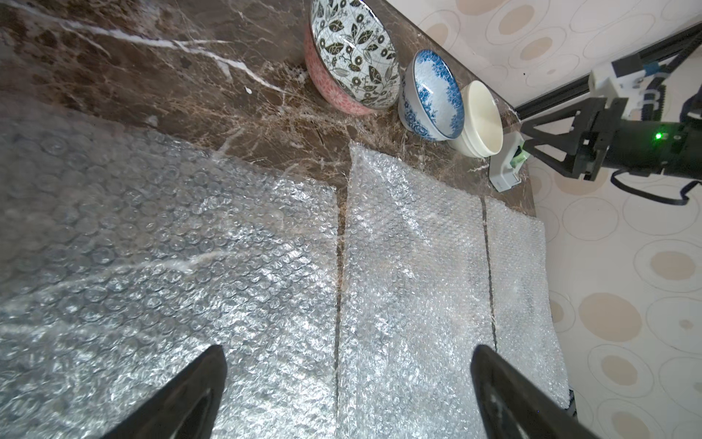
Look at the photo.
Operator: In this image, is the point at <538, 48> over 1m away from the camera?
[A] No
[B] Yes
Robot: A
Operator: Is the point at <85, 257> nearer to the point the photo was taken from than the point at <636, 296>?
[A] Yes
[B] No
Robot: A
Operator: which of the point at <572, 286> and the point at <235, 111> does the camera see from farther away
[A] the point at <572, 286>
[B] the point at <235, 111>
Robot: A
